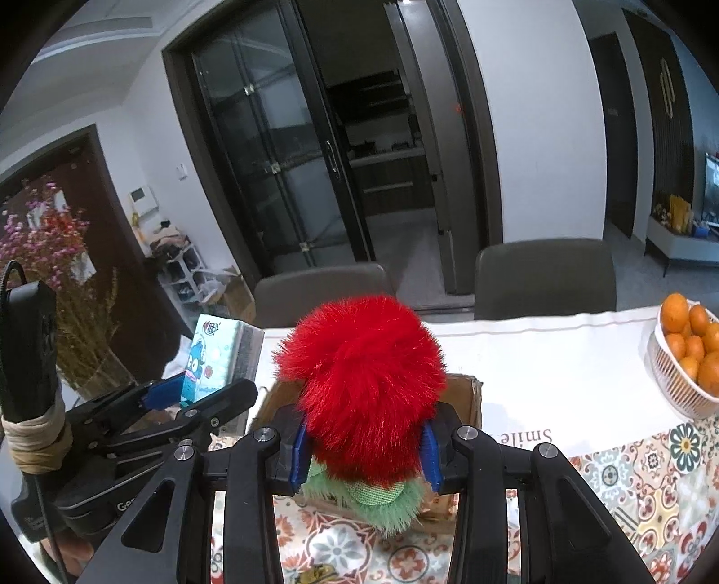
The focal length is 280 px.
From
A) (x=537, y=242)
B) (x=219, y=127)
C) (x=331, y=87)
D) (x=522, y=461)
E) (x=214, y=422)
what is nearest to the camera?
(x=522, y=461)

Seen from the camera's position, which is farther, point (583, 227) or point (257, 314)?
point (583, 227)

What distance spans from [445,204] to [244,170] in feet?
3.85

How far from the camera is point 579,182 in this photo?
0.89m

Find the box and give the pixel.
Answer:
[470, 397]

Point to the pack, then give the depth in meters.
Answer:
(210, 354), 0.149 meters

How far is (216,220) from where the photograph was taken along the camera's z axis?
1.48 meters

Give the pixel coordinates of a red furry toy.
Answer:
[361,386]

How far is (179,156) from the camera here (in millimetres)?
1224

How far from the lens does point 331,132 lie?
1.13 meters

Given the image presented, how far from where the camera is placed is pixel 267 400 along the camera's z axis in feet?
0.98

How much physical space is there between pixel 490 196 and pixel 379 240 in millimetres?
1818

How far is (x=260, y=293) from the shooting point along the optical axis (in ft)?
2.21

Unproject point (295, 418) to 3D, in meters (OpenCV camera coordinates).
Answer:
(-0.023, 0.036, 0.085)

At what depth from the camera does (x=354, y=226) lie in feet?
4.74

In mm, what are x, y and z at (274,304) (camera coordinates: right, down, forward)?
(-224, -13, 673)

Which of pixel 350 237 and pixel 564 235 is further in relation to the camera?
pixel 350 237

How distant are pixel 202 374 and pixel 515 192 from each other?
1.31 m

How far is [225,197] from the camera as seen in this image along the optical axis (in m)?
1.46

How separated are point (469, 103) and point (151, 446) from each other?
1333 millimetres
